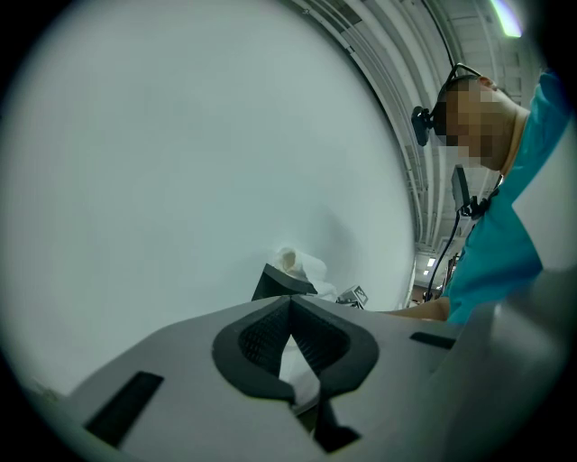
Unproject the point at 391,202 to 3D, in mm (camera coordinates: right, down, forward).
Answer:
(790, -212, 891)

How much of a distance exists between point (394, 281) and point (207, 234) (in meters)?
1.690

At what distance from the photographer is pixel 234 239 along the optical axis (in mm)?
251

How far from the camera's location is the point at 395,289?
129.5 cm

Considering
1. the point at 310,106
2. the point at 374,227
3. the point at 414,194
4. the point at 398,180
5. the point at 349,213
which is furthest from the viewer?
the point at 414,194

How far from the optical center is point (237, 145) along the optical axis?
237mm

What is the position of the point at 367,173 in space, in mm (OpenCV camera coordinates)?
(388, -280, 592)

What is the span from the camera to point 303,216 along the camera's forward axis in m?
0.353

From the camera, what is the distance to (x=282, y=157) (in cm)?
30.2

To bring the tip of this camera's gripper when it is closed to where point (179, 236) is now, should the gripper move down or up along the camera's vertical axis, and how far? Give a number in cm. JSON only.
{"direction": "up", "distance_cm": 4.2}

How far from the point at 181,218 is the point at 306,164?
320 mm

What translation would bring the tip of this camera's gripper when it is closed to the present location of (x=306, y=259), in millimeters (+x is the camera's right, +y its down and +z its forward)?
(30, 9, 173)

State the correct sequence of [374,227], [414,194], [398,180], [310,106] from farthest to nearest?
[414,194], [398,180], [374,227], [310,106]

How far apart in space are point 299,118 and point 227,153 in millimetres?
247

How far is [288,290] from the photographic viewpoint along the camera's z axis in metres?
0.232

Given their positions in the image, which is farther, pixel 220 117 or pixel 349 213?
pixel 349 213

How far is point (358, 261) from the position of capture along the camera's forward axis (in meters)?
0.571

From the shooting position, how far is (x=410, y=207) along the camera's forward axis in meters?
1.620

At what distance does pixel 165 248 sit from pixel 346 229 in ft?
1.715

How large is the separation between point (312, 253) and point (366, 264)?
17.11 inches

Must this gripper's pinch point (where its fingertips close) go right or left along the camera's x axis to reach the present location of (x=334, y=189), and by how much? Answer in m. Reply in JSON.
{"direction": "right", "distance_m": 0.140}

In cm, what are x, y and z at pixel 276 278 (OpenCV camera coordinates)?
(-2.4, 9.2, 25.0)

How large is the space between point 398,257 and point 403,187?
0.787 m

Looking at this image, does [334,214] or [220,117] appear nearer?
[220,117]

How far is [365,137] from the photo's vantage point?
1.938 ft

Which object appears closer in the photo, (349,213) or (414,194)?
(349,213)

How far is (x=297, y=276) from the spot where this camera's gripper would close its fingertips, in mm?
152
